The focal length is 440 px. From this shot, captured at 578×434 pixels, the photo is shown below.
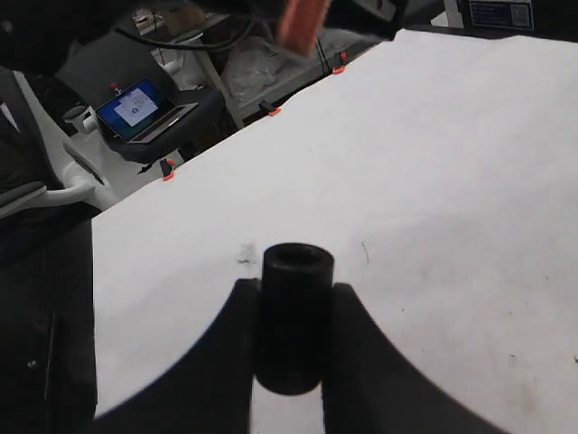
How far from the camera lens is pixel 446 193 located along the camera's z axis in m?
0.389

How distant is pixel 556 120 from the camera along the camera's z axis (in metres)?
0.400

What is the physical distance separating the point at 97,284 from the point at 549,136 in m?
0.504

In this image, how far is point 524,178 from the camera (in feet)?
1.191

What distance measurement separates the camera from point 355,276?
359mm

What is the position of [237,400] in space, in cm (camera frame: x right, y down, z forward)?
(-0.9, 3.1, 6.9)

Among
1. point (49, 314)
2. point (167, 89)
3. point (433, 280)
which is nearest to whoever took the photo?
point (433, 280)

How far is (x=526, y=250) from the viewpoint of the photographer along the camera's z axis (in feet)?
1.017

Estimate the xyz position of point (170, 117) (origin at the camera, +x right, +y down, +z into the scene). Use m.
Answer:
(-0.547, -0.354, 1.961)

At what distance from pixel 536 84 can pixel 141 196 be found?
54.4 centimetres

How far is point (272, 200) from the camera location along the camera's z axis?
504 mm

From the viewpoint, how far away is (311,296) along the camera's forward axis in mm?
103

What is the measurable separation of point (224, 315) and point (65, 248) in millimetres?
639

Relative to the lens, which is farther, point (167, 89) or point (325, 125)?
point (167, 89)

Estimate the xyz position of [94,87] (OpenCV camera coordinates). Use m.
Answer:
(-0.856, -0.474, 1.910)

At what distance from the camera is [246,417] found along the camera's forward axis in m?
0.064

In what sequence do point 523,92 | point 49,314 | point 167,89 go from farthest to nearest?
point 167,89, point 49,314, point 523,92

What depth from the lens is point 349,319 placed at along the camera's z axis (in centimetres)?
9.5

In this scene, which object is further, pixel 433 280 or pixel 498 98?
pixel 498 98

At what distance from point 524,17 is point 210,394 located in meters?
0.711

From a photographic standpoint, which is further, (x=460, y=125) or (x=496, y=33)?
(x=496, y=33)

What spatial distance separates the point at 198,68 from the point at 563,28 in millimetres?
1945

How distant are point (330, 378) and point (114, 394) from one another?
1.128ft
